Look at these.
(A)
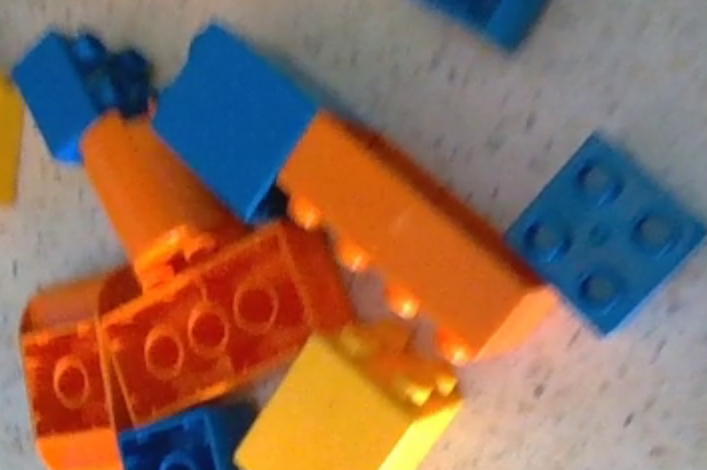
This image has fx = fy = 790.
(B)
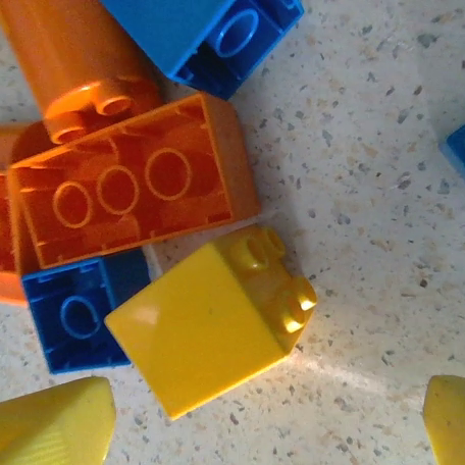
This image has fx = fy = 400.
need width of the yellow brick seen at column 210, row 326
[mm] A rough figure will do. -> My estimate is 31 mm.
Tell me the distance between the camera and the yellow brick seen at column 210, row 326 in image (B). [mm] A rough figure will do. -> 93 mm or so.
